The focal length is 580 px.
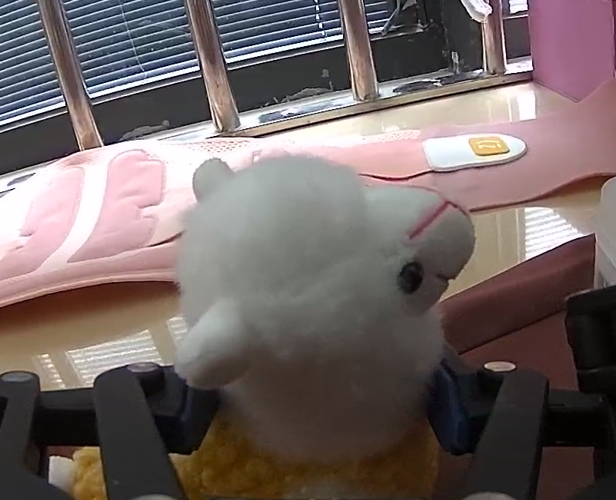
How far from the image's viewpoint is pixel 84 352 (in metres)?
0.28

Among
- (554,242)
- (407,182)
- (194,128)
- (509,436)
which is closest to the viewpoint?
(509,436)

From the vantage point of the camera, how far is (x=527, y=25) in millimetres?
509

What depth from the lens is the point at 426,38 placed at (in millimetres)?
577

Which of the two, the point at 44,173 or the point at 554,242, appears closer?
the point at 554,242

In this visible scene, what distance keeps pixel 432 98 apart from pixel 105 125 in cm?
33.9

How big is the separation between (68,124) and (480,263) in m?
0.48

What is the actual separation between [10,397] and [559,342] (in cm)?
19.0

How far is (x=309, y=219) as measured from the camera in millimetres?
104

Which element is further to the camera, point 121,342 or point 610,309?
point 121,342

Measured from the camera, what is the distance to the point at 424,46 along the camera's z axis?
581mm

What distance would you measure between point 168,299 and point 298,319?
216mm

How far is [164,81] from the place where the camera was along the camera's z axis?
57.9 centimetres

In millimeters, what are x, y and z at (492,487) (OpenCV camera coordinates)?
(22, 30, 64)

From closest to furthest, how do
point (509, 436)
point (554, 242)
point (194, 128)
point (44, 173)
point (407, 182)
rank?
point (509, 436), point (554, 242), point (407, 182), point (44, 173), point (194, 128)

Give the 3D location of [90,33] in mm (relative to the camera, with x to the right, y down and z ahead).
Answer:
(-234, -227, 552)

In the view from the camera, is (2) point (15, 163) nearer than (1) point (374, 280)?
No

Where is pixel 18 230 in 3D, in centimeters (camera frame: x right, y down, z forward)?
(-23.3, -1.2, 42.2)

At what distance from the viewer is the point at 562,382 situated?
19.0 cm

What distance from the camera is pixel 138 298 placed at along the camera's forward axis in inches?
12.23

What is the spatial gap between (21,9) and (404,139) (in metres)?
0.43

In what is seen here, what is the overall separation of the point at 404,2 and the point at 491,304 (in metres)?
0.45

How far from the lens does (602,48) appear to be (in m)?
0.38
